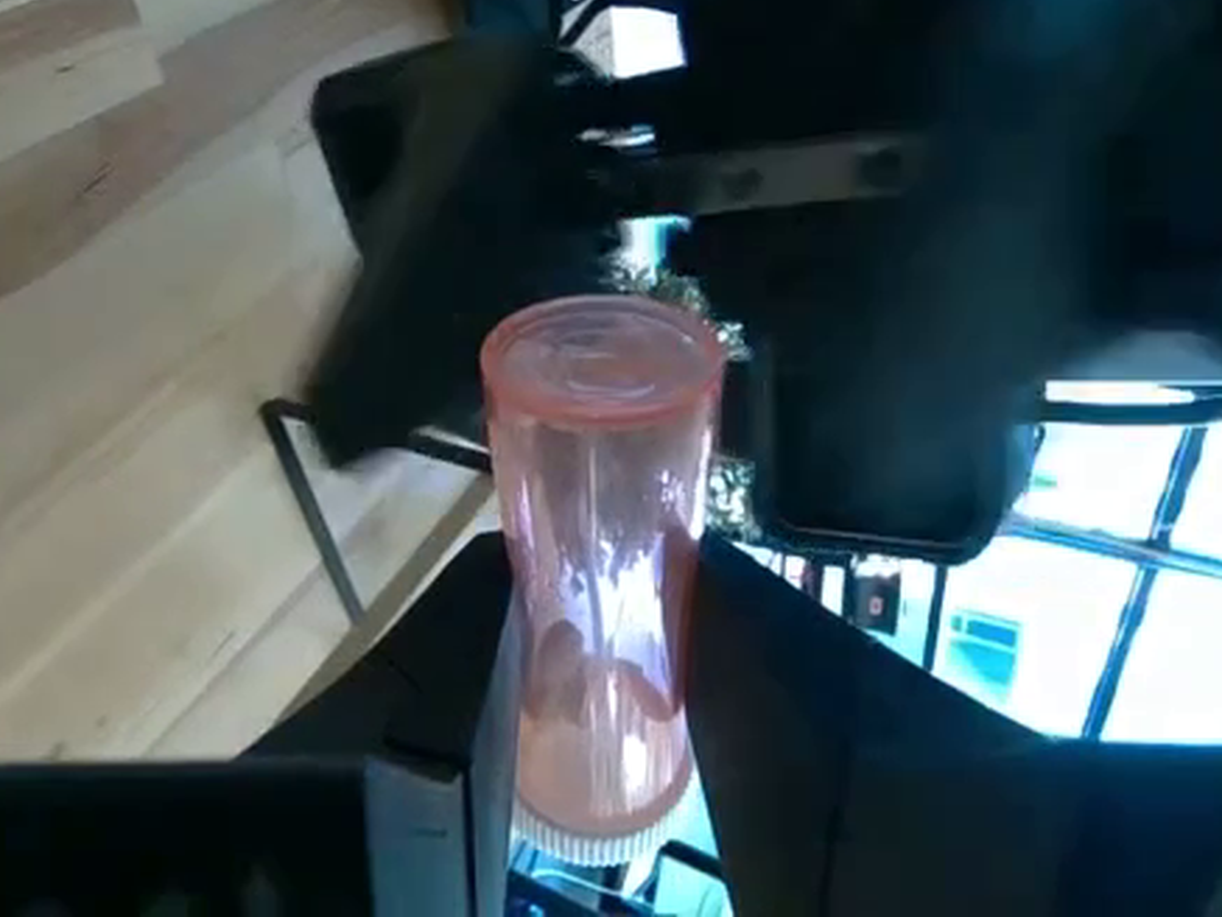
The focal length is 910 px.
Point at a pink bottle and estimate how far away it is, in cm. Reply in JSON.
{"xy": [599, 362], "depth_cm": 9.6}
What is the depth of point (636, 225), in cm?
17.5
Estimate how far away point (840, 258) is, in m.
0.153
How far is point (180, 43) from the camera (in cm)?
38.2
